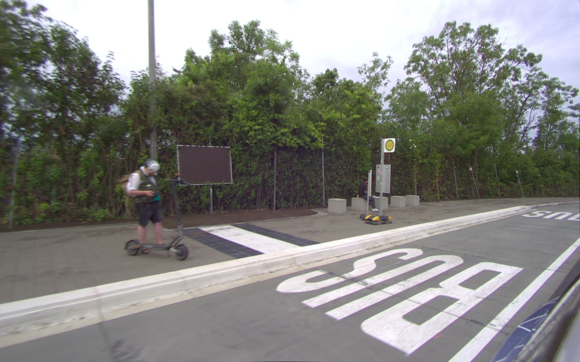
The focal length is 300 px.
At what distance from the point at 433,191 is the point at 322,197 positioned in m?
9.46

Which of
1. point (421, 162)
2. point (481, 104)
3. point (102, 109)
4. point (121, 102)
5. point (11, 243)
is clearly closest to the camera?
point (11, 243)

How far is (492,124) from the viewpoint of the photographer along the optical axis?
20.3 meters

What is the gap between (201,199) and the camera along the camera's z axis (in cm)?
991

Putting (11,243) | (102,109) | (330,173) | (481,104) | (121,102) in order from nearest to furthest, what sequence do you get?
(11,243), (121,102), (102,109), (330,173), (481,104)

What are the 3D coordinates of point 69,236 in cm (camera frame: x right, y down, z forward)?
(-447, 119, 620)

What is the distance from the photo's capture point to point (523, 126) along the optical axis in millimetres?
31601

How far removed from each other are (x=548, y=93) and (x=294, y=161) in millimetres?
29100

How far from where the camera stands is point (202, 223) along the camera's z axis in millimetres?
7904

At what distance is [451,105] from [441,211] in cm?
1171

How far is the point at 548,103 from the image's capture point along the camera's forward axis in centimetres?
2839

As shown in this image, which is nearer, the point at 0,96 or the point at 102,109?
the point at 0,96

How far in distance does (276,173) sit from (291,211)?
1707mm

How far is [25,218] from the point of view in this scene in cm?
718

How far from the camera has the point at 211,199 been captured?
1004cm

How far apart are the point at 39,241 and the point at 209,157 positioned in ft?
17.0

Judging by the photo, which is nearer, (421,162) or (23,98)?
(23,98)

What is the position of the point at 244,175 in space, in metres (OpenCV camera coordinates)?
(-1.52, -0.07, 10.88)

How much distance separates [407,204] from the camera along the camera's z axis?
576 inches

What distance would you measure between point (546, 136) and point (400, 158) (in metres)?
25.7

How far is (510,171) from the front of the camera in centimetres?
2263

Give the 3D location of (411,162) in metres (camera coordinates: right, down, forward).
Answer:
(7.36, -0.86, 17.56)

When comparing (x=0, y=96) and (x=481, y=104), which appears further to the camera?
(x=481, y=104)
